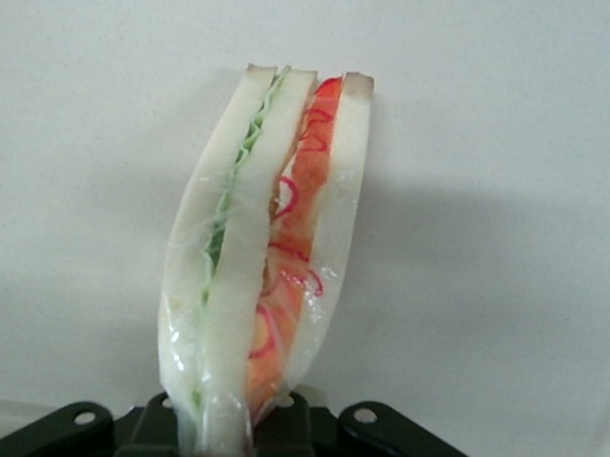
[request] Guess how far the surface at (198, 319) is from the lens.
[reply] 11 centimeters
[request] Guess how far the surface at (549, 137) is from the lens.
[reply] 21 centimeters
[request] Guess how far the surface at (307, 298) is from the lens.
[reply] 13 centimeters
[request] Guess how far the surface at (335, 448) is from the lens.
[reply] 11 centimeters
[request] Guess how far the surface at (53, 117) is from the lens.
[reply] 19 centimeters
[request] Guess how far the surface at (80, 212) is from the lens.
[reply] 20 centimeters
